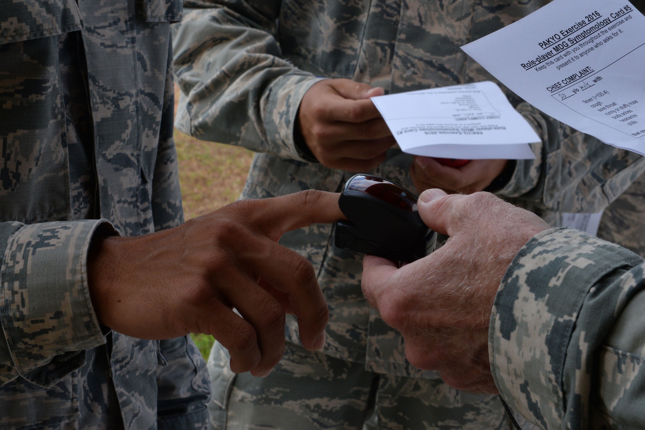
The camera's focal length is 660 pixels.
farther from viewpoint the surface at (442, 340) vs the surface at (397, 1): the surface at (397, 1)
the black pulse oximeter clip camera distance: 15in
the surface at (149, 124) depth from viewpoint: 19in
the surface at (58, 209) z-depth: 16in
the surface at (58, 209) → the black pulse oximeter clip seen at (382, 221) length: 8in
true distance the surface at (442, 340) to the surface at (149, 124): 10in
